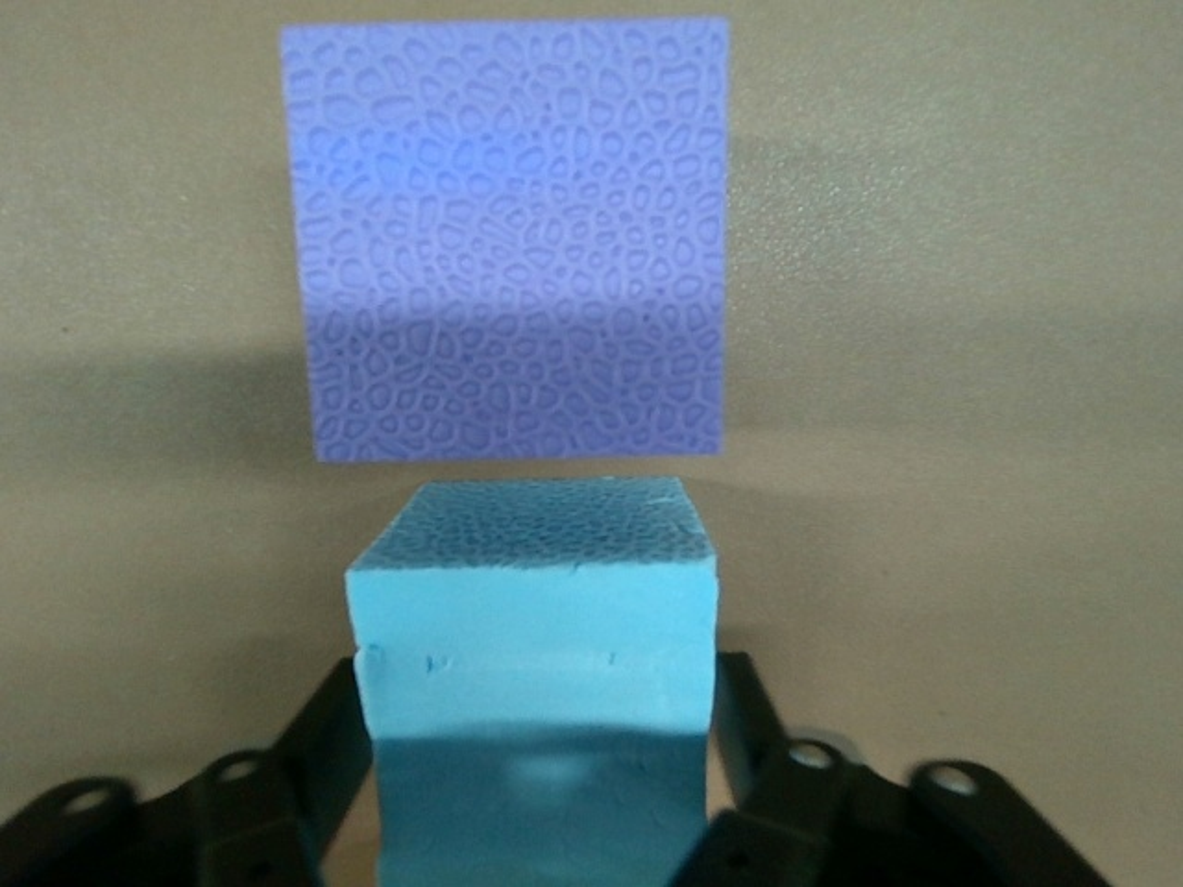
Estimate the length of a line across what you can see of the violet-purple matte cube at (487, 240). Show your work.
Actual size ≈ 5.4 cm
Edges: (296, 244), (723, 236)
Size in pixels = √((723 − 296)² + (244 − 236)²) = 427 px
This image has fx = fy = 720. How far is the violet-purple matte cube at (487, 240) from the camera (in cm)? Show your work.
Depth = focal length × actual size ÷ size in pixels = 720 × 5.4 ÷ 427 = 9.1 cm
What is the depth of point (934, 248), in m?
0.151
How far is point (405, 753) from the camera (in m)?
0.120
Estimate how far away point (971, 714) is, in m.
0.169
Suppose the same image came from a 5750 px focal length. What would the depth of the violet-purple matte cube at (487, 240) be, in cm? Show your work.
Depth = focal length × actual size ÷ size in pixels = 5750 × 5.4 ÷ 427 = 72.7 cm
